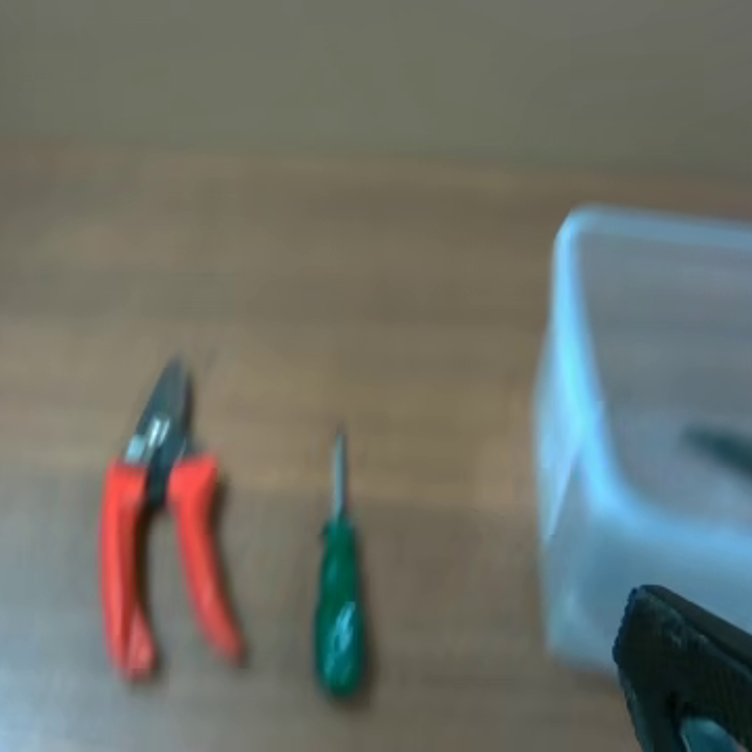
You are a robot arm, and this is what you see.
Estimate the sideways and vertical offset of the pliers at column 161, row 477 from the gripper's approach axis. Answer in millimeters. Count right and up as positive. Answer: -64, -102
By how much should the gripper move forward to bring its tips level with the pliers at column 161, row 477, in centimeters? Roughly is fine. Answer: 18
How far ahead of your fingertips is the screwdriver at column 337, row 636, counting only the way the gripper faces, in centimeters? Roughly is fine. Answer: 11
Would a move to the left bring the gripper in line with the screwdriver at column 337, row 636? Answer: Nope
